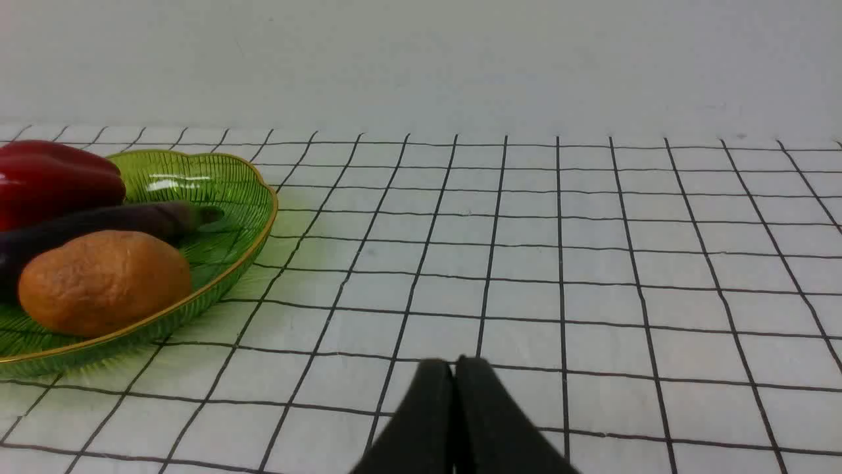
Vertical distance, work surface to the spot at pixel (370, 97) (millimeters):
39
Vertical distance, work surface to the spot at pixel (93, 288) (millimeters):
57
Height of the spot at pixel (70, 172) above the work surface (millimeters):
60
